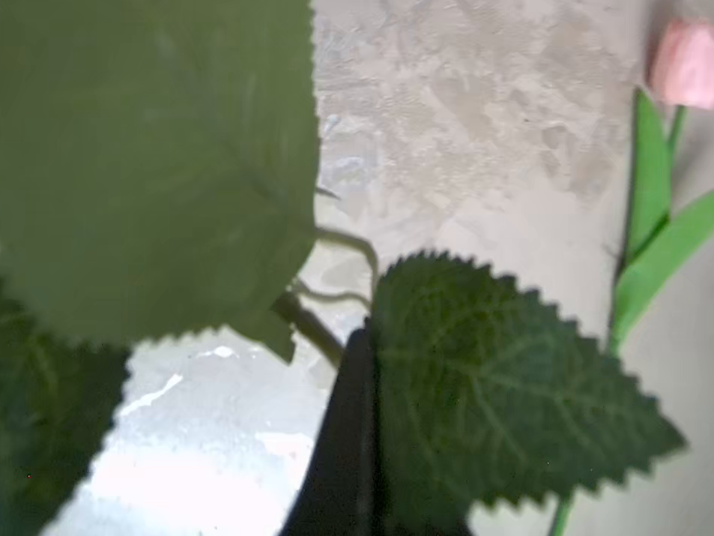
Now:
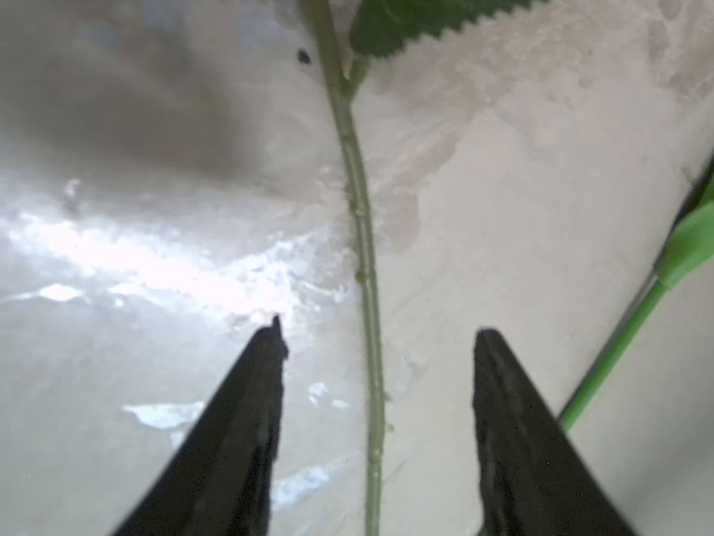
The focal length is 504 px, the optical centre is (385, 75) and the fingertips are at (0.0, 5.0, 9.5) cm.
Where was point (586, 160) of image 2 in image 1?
[525, 247]
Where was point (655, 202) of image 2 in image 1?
[589, 273]
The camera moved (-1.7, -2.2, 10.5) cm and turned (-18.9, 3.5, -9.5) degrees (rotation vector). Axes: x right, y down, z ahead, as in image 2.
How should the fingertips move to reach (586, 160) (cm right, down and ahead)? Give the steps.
In image 1: (525, 247)
Lens distortion: small
Without the rotation = (525, 247) rotated by (18.9, -3.5, 9.5) degrees = (470, 91)
Disparity in x = 470 - 586 = -116 px
Pixels from centre = 470 - 385 = 85 px
Depth = (focal length * move right - pixels from centre * move ahead) / disparity = (504 * (-1.7) - 85 * 10.5) / (-116) = (-856.8 - 892.5) / (-116) = -1749.3 / (-116) = 15.1 cm
Right of the camera = (x - centre x) * depth / focal length = (586 - 385) * 15.1 / 504 = 6.0 cm
Down from the camera = (y - centre y) * depth / focal length = (160 - 75) * 15.1 / 504 = 2.5 cm
Offset = (right, down, depth) - fingertips = (6.0, 2.5, 15.1) - (0.0, 5.0, 9.5) = (6.0, -2.5, 5.6) cm
Between the fingers? no
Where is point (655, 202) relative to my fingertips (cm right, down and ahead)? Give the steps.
In image 1: (589, 273)
Lens distortion: small
Without the rotation = (589, 273) rotated by (18.9, -3.5, 9.5) degrees = (521, 121)
Disparity in x = 521 - 655 = -134 px
Pixels from centre = 521 - 385 = 136 px
Depth = (focal length * move right - pixels from centre * move ahead) / disparity = (504 * (-1.7) - 136 * 10.5) / (-134) = (-856.8 - 1428) / (-134) = -2284.8 / (-134) = 17.1 cm
Right of the camera: about 9.2 cm
Down from the camera: about 4.0 cm
Offset = (right, down, depth) - fingertips = (9.2, 4.0, 17.1) - (0.0, 5.0, 9.5) = (9.2, -1.0, 7.6) cm
Between the fingers? no
